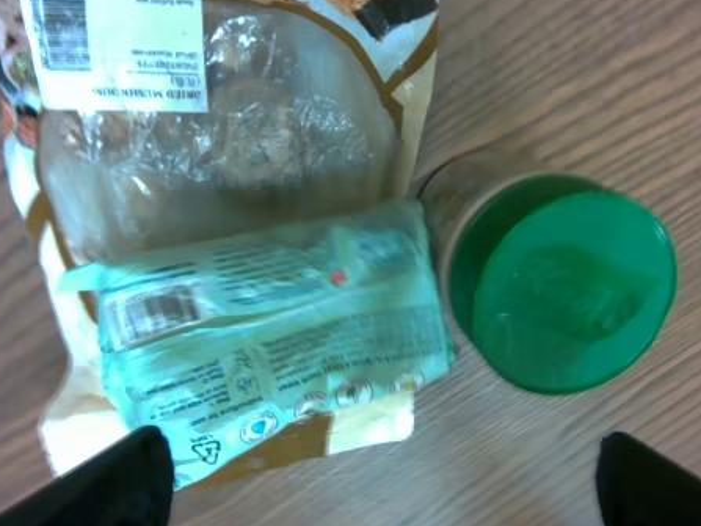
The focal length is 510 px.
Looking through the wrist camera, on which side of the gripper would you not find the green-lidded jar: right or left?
Left.
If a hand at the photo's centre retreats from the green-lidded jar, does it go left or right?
Left.
